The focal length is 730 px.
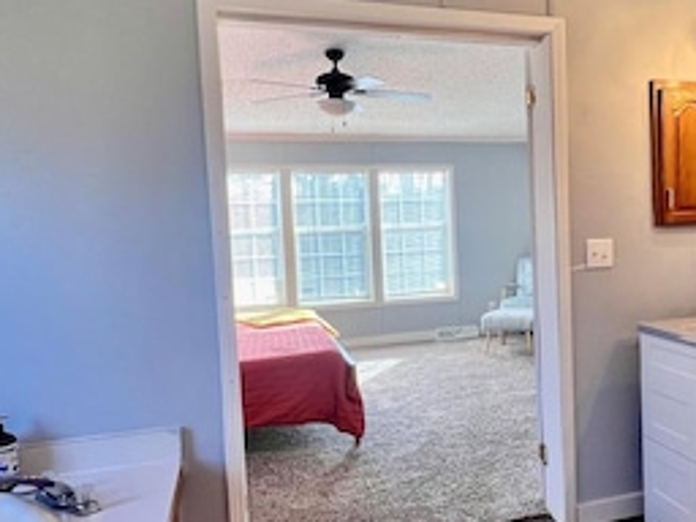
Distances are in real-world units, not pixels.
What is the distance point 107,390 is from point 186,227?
0.58m

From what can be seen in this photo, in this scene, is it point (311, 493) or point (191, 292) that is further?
point (311, 493)

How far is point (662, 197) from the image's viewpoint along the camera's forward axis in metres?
2.93

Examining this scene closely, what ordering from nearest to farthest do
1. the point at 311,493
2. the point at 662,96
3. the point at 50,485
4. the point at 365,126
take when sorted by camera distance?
the point at 50,485
the point at 662,96
the point at 311,493
the point at 365,126

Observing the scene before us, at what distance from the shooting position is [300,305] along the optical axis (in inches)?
308

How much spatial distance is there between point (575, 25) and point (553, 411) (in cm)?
160

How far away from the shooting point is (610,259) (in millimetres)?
2927

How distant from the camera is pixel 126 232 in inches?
102

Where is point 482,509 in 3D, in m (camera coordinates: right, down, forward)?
(0.63, 1.12, 3.26)

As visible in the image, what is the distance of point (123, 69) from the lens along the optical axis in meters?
2.57

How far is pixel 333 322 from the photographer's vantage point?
781 cm

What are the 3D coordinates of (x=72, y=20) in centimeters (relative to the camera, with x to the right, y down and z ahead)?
(-82, -75, 253)

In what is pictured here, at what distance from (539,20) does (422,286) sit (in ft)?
18.0

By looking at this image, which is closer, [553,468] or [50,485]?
[50,485]

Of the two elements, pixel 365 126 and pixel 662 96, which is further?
pixel 365 126

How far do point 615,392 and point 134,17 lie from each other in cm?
229

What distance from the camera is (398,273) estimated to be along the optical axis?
8.02 metres

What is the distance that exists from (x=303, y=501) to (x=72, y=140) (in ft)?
6.49

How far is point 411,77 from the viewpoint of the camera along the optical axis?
17.1ft

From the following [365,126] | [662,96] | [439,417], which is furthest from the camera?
[365,126]

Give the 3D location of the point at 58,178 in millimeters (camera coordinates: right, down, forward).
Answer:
(-859, -261, 2552)

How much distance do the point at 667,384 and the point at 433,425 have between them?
7.39 feet

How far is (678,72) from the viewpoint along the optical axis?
2922 mm
